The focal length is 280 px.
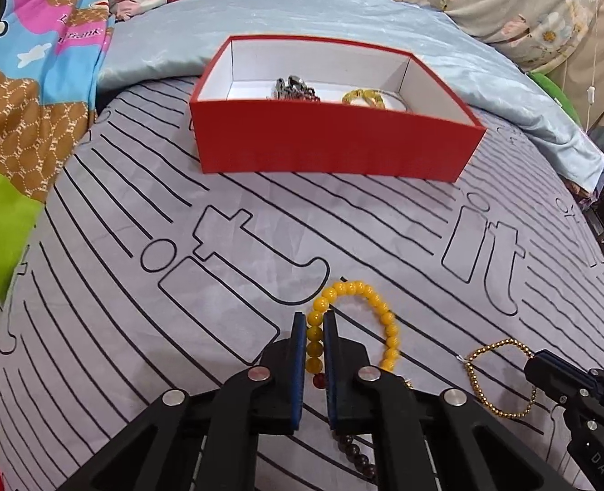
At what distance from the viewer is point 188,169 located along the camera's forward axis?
0.685 ft

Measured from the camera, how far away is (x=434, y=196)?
0.714ft

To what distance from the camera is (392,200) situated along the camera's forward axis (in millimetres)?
208

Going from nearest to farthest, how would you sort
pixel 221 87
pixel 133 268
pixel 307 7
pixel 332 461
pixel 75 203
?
pixel 332 461 < pixel 133 268 < pixel 75 203 < pixel 221 87 < pixel 307 7

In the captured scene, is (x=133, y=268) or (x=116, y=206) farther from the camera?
(x=116, y=206)

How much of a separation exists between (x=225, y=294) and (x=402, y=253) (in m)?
0.119

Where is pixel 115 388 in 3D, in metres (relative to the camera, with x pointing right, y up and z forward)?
(-0.108, -0.081, 0.117)

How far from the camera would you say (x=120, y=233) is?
0.558 ft

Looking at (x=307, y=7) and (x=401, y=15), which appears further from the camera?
(x=401, y=15)

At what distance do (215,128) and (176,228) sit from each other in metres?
0.073

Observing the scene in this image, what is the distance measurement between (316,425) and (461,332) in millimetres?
110

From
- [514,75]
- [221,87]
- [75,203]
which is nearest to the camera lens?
[75,203]

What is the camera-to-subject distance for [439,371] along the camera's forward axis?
0.142m

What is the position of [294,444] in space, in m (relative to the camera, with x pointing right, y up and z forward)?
(-0.005, -0.102, 0.117)

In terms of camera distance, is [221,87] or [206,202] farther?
[221,87]

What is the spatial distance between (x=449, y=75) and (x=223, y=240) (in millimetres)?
419

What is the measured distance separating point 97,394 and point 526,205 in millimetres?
407

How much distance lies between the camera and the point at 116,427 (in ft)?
0.345

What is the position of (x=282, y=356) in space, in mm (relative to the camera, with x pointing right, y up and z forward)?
(-7, -38, 91)

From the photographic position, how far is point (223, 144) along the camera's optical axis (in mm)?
186

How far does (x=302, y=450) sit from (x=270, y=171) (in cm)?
19.2

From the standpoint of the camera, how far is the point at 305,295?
0.532 feet

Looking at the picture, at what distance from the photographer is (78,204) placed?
0.178 m
